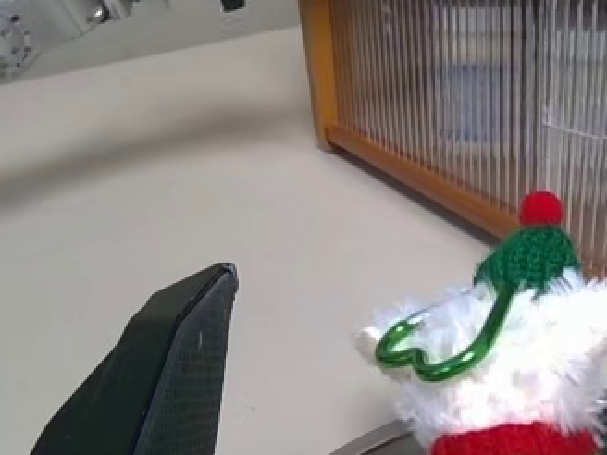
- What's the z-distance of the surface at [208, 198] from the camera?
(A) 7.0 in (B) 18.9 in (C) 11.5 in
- B
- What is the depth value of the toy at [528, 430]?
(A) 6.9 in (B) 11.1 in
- A
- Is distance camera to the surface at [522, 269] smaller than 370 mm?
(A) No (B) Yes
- B
